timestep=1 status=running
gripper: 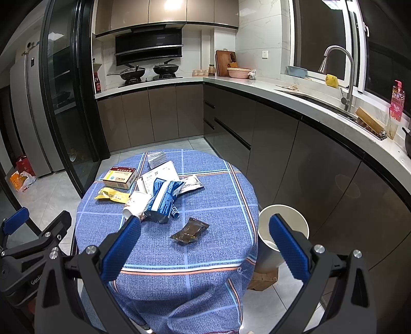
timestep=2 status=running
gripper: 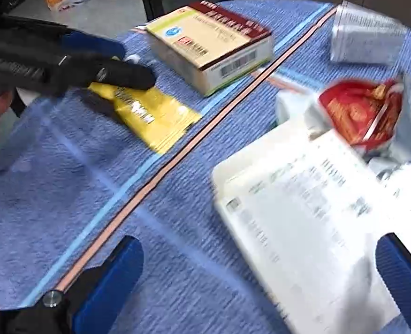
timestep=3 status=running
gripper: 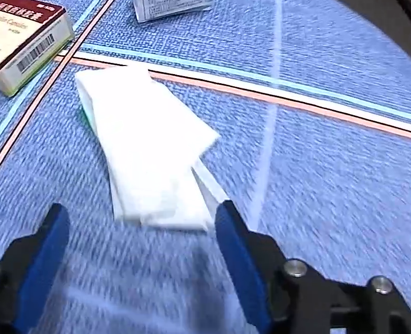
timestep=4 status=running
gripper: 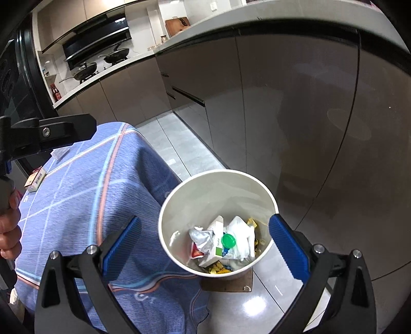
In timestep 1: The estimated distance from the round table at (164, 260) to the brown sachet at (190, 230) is 88 millimeters.
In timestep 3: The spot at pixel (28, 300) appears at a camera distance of 69 millimeters.
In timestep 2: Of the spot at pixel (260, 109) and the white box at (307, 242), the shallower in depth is the white box at (307, 242).
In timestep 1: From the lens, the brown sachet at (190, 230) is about 325 millimeters away.
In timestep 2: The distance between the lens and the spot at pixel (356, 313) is 103 millimeters.
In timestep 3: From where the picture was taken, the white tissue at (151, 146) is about 168 millimeters away.
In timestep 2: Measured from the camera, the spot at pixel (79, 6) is 2000 millimeters away.
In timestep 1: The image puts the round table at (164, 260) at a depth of 290 millimeters.
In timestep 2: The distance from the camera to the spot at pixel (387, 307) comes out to 99 millimeters.
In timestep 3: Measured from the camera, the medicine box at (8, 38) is 177 millimeters away.
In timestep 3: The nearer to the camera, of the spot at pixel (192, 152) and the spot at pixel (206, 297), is the spot at pixel (206, 297).
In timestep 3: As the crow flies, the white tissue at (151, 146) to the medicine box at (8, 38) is 136 millimeters.
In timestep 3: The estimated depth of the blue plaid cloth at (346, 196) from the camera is 171 millimeters.
